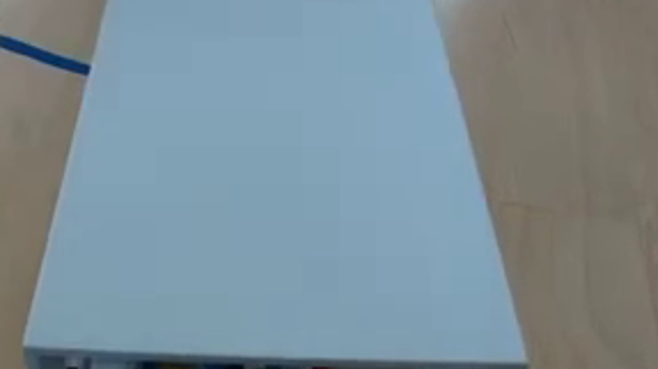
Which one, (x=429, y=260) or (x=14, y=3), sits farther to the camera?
(x=14, y=3)

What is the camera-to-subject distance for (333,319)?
8.2cm

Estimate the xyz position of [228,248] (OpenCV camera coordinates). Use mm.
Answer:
(-12, 8, 87)

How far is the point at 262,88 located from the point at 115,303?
4.2cm

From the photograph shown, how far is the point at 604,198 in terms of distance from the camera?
172 mm

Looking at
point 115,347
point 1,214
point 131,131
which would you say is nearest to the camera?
point 115,347

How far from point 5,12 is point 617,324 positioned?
0.171 metres

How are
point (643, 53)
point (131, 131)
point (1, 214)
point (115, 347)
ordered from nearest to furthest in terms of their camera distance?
point (115, 347)
point (131, 131)
point (1, 214)
point (643, 53)

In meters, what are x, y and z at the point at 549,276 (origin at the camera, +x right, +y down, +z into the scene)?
(0.042, 0.018, 0.153)

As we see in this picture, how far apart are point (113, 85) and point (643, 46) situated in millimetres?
158

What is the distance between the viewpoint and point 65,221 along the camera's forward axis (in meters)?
0.087

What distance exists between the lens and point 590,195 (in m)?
0.172

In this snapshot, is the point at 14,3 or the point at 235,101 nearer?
the point at 235,101

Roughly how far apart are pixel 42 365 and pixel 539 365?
0.092 meters

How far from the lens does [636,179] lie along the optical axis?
177 millimetres

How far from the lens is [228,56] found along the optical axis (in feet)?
0.372

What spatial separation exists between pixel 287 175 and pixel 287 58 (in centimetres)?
2.5

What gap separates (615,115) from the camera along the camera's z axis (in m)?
0.193

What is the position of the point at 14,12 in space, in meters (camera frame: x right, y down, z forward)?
(-0.088, -0.049, 0.202)

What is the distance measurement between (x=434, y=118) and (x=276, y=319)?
41 mm

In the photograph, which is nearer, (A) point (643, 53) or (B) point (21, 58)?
(B) point (21, 58)

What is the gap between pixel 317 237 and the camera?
9.0 cm

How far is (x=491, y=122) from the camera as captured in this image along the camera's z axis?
18.6 cm
